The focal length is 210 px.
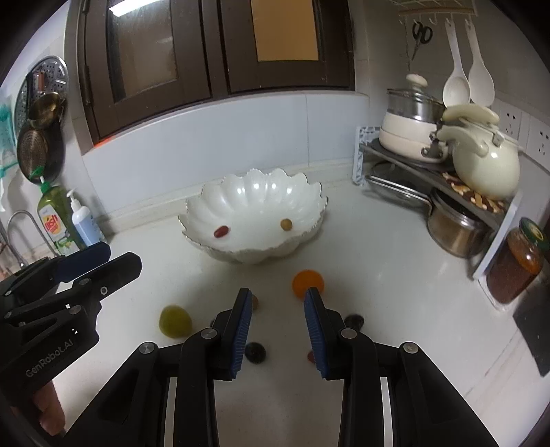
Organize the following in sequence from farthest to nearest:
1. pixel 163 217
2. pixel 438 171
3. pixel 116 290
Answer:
pixel 163 217 > pixel 438 171 > pixel 116 290

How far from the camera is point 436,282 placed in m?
0.282

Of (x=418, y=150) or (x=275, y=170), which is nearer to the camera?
(x=418, y=150)

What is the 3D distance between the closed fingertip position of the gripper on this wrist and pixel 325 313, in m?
0.043

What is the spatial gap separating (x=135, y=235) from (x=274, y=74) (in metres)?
0.549

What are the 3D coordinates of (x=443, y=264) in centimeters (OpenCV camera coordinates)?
(31.3, 5.5, 30.8)

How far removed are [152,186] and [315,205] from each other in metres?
0.404

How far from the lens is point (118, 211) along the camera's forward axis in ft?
1.528

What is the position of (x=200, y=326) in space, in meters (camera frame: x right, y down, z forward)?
(-0.112, 0.130, 0.272)

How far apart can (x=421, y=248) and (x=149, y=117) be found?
697mm

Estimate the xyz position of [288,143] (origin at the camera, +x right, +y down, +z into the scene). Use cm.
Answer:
(2.7, -23.0, 49.3)

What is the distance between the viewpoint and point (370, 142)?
0.457 meters

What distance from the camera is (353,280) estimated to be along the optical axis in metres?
0.315

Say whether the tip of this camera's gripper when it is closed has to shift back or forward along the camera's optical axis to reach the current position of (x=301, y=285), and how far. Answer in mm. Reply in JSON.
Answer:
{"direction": "forward", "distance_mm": 154}

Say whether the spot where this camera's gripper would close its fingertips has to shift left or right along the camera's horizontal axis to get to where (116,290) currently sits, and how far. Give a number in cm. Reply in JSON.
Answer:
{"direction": "left", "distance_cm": 10.2}

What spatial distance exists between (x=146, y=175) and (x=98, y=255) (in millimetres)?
402

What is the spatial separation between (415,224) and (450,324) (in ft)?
0.815

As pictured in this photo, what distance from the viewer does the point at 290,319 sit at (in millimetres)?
274

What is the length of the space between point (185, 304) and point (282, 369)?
0.182 m

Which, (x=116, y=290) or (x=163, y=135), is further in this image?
(x=163, y=135)

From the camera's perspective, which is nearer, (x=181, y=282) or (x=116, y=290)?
(x=116, y=290)

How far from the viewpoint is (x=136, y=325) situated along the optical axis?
26.9 cm

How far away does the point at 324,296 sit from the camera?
0.977ft

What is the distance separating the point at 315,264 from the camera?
1.147 ft

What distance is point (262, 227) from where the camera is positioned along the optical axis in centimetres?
42.6

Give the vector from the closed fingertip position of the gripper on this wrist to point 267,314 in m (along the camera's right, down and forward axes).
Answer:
(-0.016, 0.074, 0.154)

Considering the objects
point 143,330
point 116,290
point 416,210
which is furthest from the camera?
point 416,210
